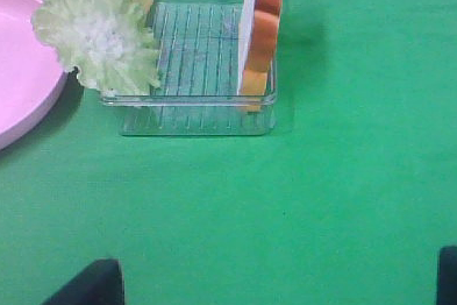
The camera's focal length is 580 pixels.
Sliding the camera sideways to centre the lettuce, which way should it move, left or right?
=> left
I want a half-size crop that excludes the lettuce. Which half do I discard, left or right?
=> left
